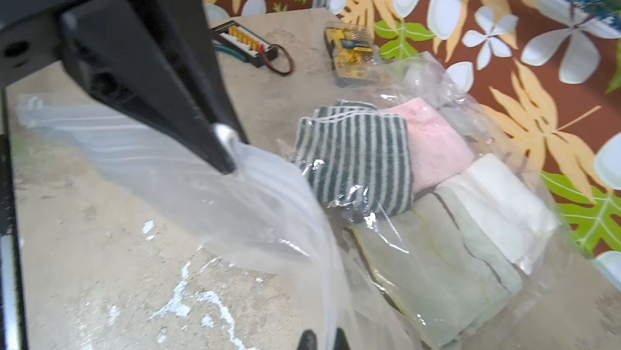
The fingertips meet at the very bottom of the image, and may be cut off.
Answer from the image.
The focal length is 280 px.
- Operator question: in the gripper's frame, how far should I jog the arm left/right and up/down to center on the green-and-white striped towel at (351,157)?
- 4.5 centimeters right, 7.4 centimeters down
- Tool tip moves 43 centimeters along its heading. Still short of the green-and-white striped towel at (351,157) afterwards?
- Nope
